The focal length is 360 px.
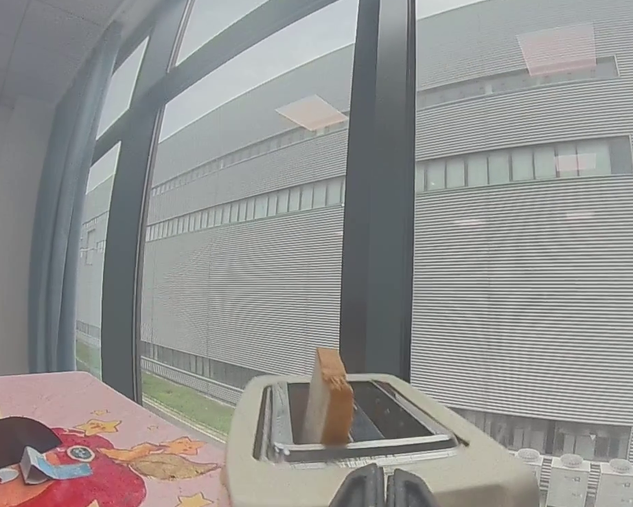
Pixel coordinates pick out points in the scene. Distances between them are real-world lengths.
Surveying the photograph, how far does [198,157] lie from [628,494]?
5.453 feet

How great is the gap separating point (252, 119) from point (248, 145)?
10.3cm

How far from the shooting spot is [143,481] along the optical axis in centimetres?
36.4

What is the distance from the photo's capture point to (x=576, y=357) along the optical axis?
1.503 ft

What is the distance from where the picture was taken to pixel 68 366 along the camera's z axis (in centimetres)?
193.3

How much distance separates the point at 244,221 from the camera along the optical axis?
3.764 feet

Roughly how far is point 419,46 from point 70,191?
2.206 m

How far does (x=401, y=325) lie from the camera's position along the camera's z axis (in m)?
0.699

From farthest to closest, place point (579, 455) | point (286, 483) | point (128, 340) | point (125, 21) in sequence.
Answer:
point (125, 21) > point (128, 340) > point (579, 455) > point (286, 483)

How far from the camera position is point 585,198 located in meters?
0.482

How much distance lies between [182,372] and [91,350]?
3.623ft

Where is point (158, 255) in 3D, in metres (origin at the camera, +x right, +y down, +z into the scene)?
(-0.709, 0.002, 1.571)

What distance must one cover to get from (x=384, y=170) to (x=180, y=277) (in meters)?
1.008

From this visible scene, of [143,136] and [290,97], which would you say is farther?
[143,136]

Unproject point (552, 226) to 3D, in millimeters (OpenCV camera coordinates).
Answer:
(392, -54, 516)

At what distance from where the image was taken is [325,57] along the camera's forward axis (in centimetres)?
103.3

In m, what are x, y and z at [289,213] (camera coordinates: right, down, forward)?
(-0.077, -0.113, 1.010)

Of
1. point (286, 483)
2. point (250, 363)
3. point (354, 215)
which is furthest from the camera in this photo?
point (250, 363)

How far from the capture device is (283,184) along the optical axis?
1.043 meters

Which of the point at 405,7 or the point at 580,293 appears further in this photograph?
the point at 405,7

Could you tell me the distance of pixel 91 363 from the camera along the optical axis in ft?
6.566

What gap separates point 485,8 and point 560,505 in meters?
1.058

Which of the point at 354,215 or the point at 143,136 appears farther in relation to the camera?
the point at 143,136
